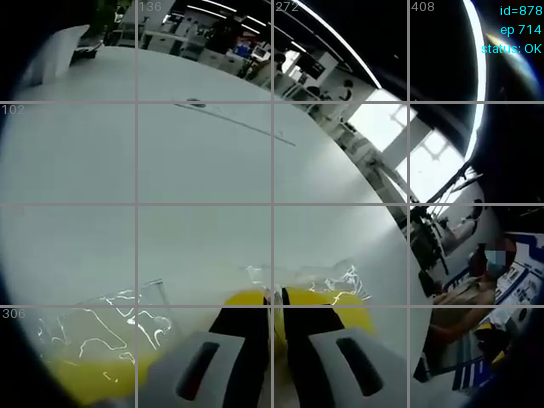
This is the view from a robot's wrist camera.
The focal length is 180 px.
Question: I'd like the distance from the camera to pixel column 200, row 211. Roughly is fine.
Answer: 15 centimeters

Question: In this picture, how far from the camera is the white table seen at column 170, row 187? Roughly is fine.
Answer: 15 centimeters

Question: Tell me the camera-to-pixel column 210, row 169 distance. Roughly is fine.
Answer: 19 centimeters

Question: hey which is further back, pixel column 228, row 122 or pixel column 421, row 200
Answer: Pixel column 421, row 200

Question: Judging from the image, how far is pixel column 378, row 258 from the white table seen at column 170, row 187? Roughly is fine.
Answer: 35 centimeters

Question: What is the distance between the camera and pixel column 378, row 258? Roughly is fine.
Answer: 30 centimeters

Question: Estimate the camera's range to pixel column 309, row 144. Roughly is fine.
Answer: 50 centimeters

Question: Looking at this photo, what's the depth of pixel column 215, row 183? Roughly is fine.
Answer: 18 centimeters

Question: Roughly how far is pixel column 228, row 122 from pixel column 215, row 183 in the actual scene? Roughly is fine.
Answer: 17 centimeters

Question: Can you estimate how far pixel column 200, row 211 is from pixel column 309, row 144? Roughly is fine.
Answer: 43 centimeters

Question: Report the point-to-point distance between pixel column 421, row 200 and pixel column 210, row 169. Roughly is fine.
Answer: 474 centimeters

